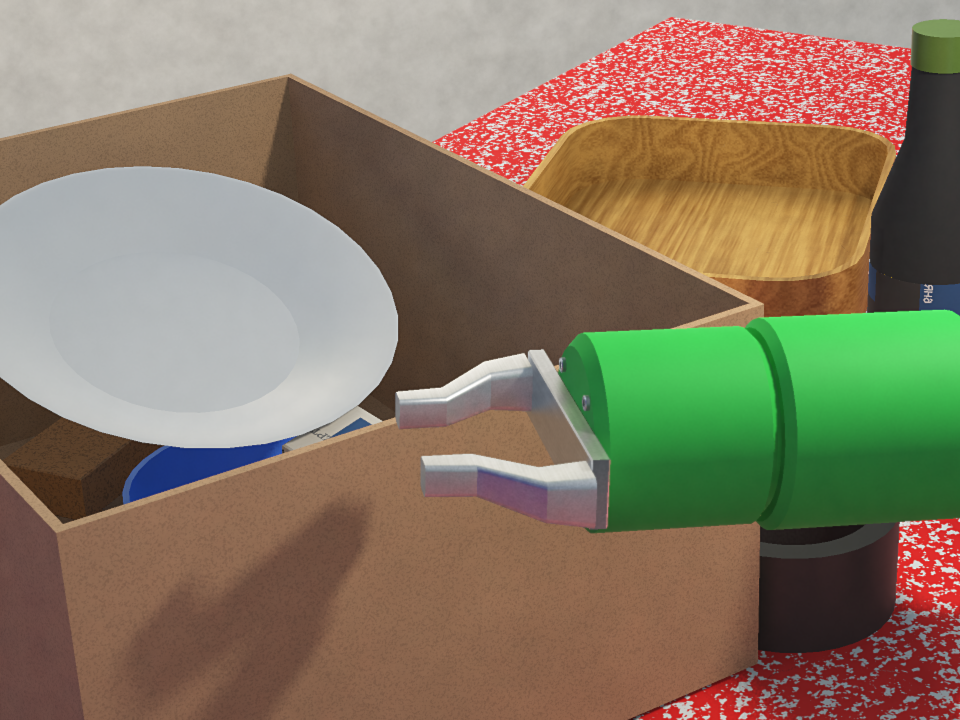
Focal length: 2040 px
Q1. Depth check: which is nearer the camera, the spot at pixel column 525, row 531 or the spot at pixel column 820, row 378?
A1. The spot at pixel column 820, row 378

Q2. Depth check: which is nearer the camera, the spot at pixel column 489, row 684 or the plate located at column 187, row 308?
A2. The spot at pixel column 489, row 684

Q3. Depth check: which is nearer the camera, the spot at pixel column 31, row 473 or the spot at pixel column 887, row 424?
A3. The spot at pixel column 887, row 424

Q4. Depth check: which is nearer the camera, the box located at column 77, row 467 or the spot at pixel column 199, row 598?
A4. The spot at pixel column 199, row 598

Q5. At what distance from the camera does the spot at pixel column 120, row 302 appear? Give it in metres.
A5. 0.957 metres

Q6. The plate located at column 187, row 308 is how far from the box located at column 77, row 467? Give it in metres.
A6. 0.113 metres

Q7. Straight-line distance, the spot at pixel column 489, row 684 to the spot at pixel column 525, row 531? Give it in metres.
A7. 0.065 metres

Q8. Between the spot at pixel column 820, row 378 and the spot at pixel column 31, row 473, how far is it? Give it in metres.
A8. 0.501 metres

